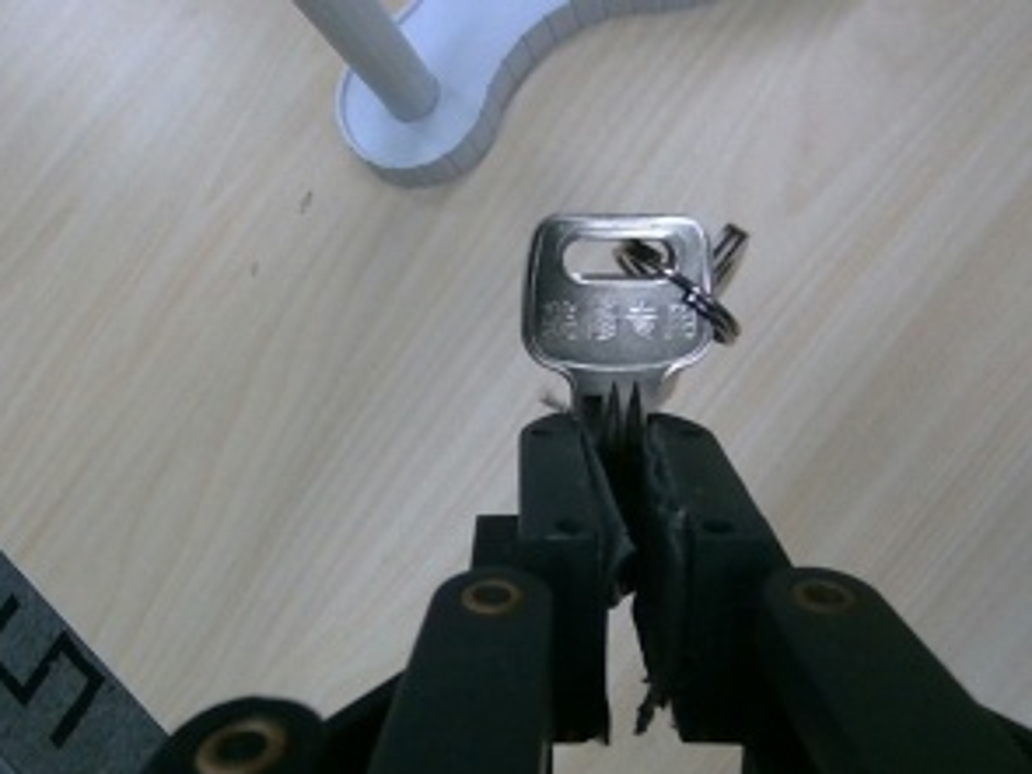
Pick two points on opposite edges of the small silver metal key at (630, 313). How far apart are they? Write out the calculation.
Physical size ≈ 2.6 cm
Edge pixels: (526, 313), (697, 313)
Size in pixels = 697 - 526 = 171 px
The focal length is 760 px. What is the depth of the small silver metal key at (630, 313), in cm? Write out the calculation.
Distance = focal length * physical size / size in pixels = 760 * 2.6 / 171 = 11.6 cm
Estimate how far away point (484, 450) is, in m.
0.268
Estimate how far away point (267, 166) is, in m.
0.299
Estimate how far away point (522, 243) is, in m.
0.273
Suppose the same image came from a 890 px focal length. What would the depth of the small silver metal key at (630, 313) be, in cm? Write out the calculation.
Distance = focal length * physical size / size in pixels = 890 * 2.6 / 171 = 13.5 cm
